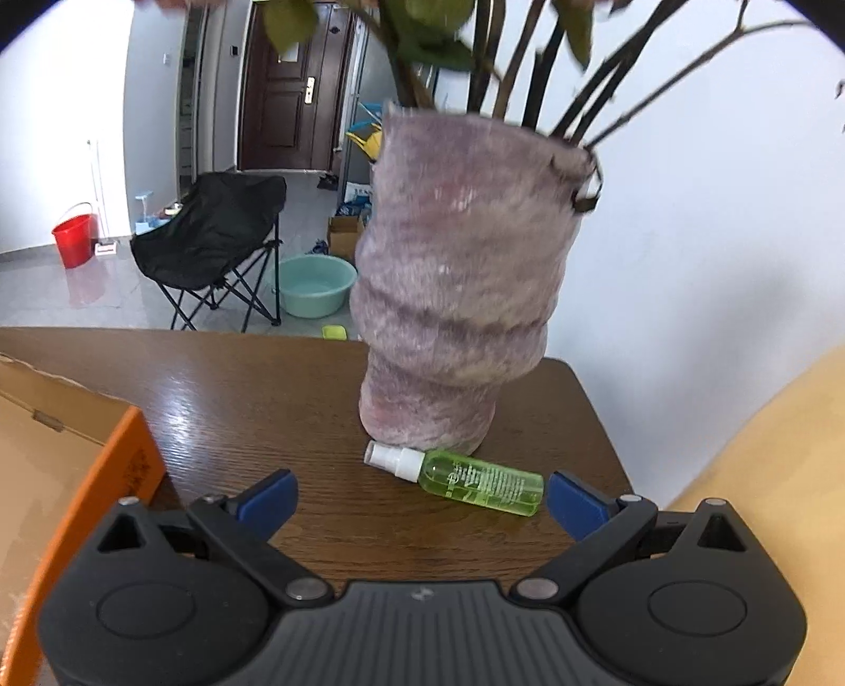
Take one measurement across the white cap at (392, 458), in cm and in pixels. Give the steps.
True span ≈ 4.2 cm
Endpoints: (366, 450), (421, 468)
Span in the image = sqrt((421 - 366)^2 + (468 - 450)^2) = 58 px
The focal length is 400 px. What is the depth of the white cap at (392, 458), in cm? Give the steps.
Depth = focal length * true span / span in the image = 400 * 4.2 / 58 = 29.0 cm
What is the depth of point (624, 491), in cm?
31.3
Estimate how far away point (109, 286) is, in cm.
169.8
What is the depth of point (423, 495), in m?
0.282
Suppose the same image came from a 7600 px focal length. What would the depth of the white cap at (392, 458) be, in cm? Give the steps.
Depth = focal length * true span / span in the image = 7600 * 4.2 / 58 = 550.3 cm
